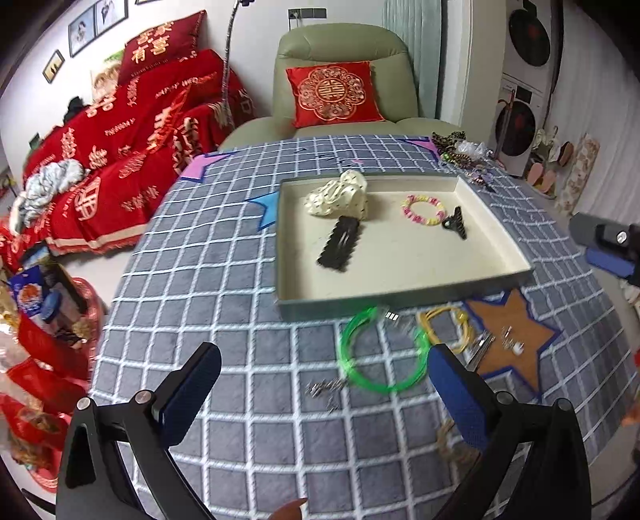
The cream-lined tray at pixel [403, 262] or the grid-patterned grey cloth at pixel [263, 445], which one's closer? The grid-patterned grey cloth
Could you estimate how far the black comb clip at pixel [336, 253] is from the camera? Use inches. 10.4 inches
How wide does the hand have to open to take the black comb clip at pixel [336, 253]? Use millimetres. 29 millimetres
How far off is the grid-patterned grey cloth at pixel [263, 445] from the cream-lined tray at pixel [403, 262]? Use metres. 0.225 metres
